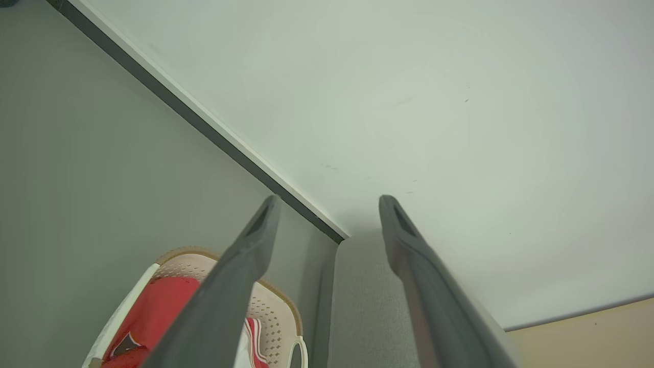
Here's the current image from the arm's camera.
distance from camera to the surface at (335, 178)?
71.5 cm

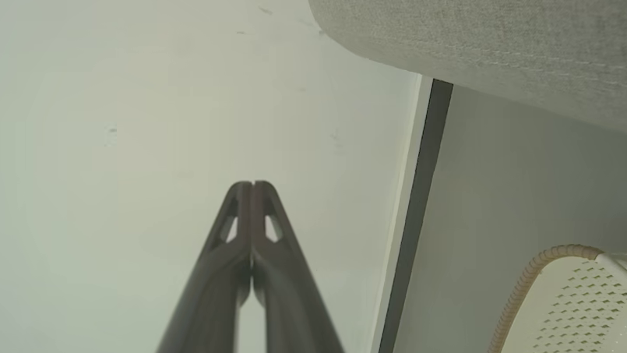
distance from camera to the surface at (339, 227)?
75.9 cm

